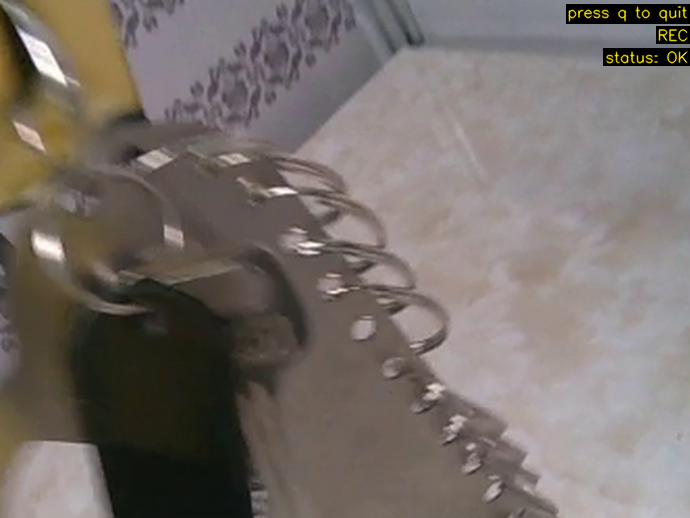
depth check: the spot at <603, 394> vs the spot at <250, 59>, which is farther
That would be the spot at <250, 59>.
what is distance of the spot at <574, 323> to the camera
Around 48.9 centimeters.
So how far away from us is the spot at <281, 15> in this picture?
The spot at <281, 15> sits about 84.0 centimeters away.
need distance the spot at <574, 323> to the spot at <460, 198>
Straight line: 17.3 centimeters.
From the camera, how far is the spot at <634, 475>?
Depth: 39.8 centimeters.
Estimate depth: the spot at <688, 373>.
The camera is 42.7 centimeters from the spot at <688, 373>.
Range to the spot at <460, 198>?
It's 63.3 centimeters away.
